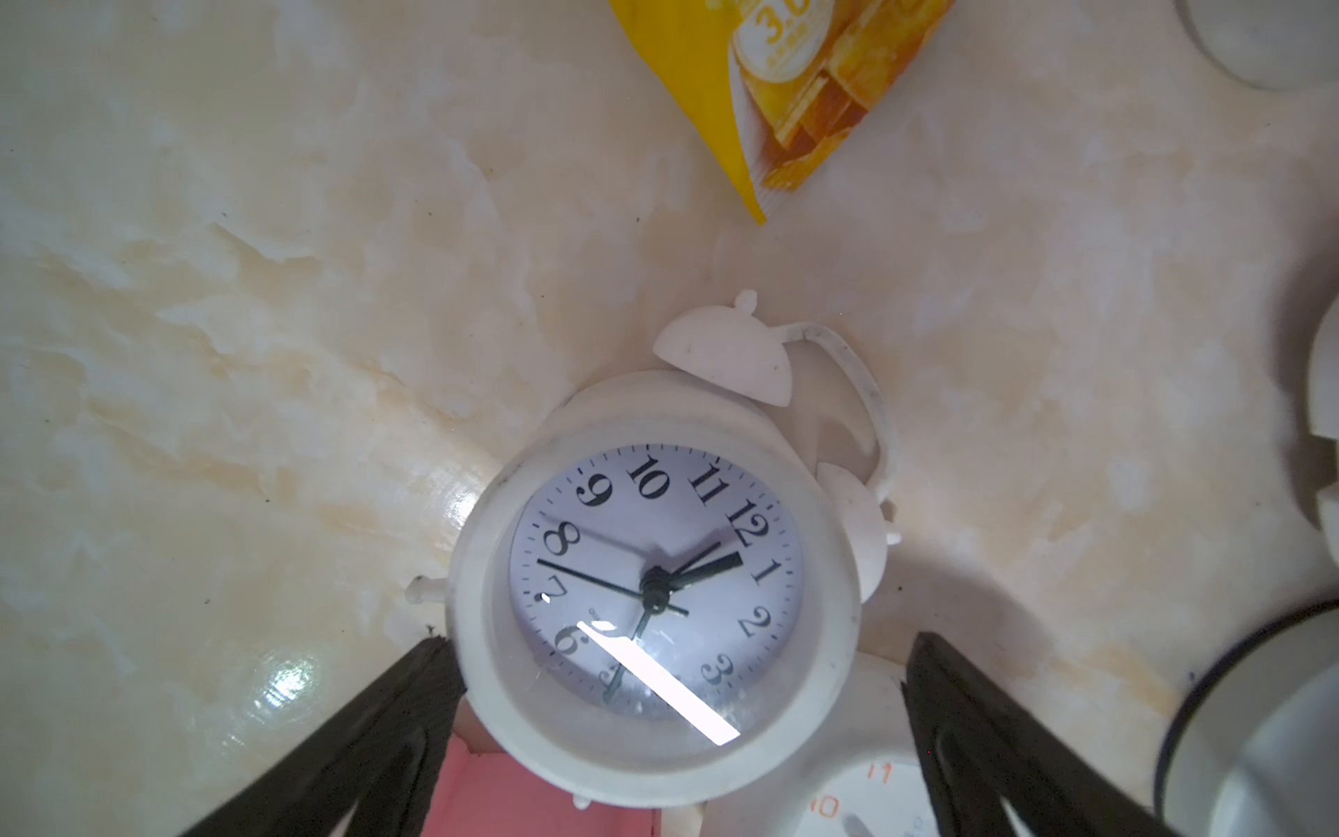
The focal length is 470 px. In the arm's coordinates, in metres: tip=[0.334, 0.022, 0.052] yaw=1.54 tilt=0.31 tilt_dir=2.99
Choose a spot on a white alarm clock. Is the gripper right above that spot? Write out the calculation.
White alarm clock: at (662, 579)
Going straight down, the gripper lands at: (673, 638)
Gap right in the image: about -0.002 m
Gap up in the image: about 0.013 m
Image right, in the arm's axes = (cos(yaw), sin(yaw)) = (cos(1.54), sin(1.54)) = (0.031, 1.000)
Image up, in the arm's axes = (-sin(yaw), cos(yaw)) = (-1.000, 0.031)
Move = gap right * image right + gap up * image up = -0.002 * (0.031, 1.000) + 0.013 * (-1.000, 0.031) = (-0.013, -0.002) m
New position = tip + move = (0.334, 0.022) + (-0.013, -0.002) = (0.321, 0.020) m
Length of the move = sqrt((-0.013)^2 + (-0.002)^2) = 0.013 m
Lined up (within 0.02 m)? 0.013 < 0.02, so yes
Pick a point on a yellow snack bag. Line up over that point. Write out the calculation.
Yellow snack bag: at (774, 71)
Going straight down, the gripper lands at: (673, 638)
Gap right in the image: about 0.021 m
Gap up in the image: about 0.110 m
Image right, in the arm's axes = (cos(yaw), sin(yaw)) = (cos(1.54), sin(1.54)) = (0.031, 1.000)
Image up, in the arm's axes = (-sin(yaw), cos(yaw)) = (-1.000, 0.031)
Move = gap right * image right + gap up * image up = 0.021 * (0.031, 1.000) + 0.110 * (-1.000, 0.031) = (-0.109, 0.024) m
New position = tip + move = (0.334, 0.022) + (-0.109, 0.024) = (0.225, 0.046) m
Length of the move = sqrt((-0.109)^2 + 0.024^2) = 0.112 m
Lined up before the move (within 0.02 m)? 0.112 >= 0.02, so no
